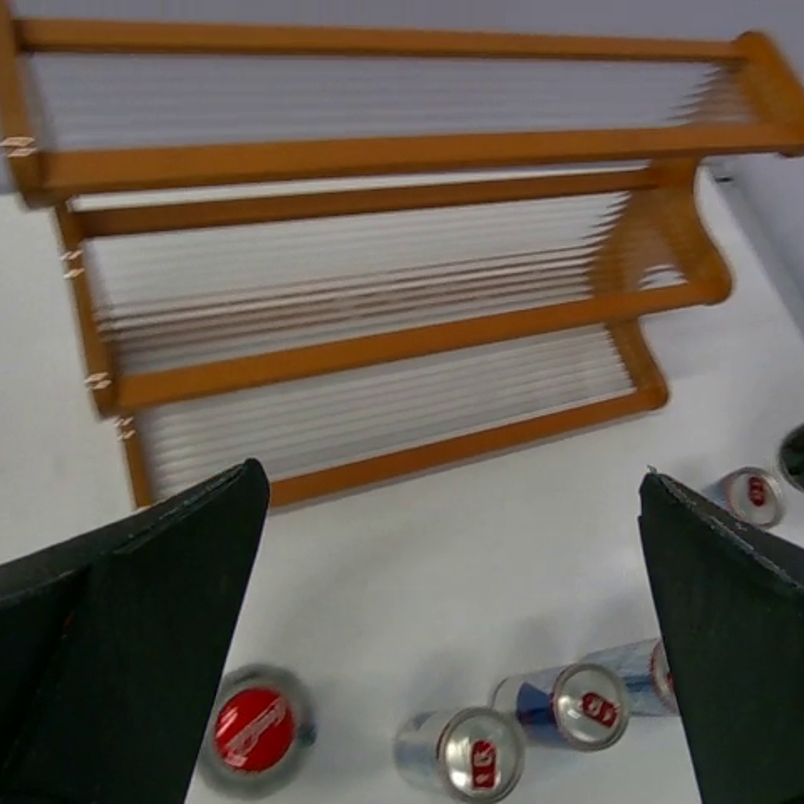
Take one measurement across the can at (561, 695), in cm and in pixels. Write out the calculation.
Real size ≈ 4.7 cm
Endpoints: (561, 667), (561, 746)
Size in the image = 746 − 667 = 79 px
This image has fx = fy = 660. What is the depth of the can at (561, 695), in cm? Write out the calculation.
Depth = focal length × real size ÷ size in the image = 660 × 4.7 ÷ 79 = 39.3 cm
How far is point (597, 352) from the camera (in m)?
0.701
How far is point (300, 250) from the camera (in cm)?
62.0
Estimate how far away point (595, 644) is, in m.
0.564
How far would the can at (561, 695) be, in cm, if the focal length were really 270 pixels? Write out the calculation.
Depth = focal length × real size ÷ size in the image = 270 × 4.7 ÷ 79 = 16.1 cm
